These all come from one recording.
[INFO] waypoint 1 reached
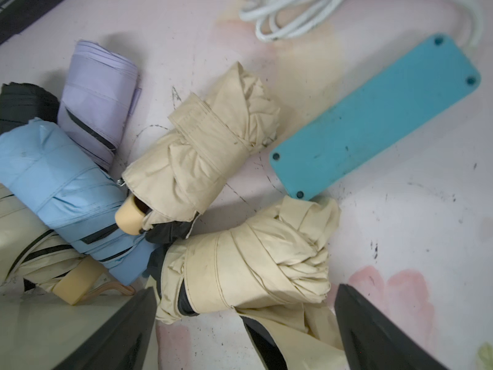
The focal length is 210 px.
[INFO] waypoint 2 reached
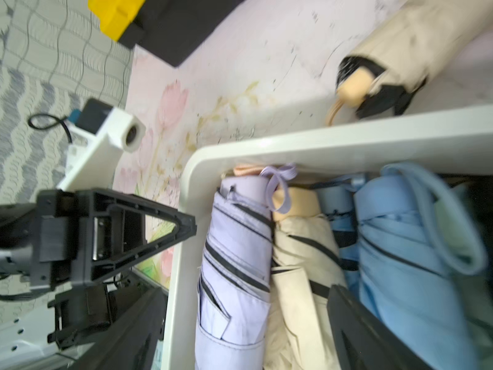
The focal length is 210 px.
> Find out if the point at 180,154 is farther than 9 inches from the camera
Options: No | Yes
Yes
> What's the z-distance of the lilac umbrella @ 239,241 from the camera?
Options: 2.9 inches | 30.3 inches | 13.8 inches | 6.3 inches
6.3 inches
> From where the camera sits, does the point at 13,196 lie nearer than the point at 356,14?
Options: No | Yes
No
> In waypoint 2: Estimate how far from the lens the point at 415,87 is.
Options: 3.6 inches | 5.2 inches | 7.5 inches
7.5 inches
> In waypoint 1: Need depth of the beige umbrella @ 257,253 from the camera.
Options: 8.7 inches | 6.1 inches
6.1 inches
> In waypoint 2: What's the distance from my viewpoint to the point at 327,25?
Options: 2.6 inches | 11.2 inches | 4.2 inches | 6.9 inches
11.2 inches
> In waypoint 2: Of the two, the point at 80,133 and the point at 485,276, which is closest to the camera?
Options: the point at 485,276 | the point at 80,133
the point at 485,276
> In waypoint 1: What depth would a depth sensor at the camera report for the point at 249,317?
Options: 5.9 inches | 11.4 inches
5.9 inches
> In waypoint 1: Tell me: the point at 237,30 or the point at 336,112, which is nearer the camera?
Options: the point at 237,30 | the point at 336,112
the point at 336,112
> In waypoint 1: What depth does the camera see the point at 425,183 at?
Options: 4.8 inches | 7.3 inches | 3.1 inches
7.3 inches
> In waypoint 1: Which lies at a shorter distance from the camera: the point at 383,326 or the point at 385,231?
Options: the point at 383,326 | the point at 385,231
the point at 383,326
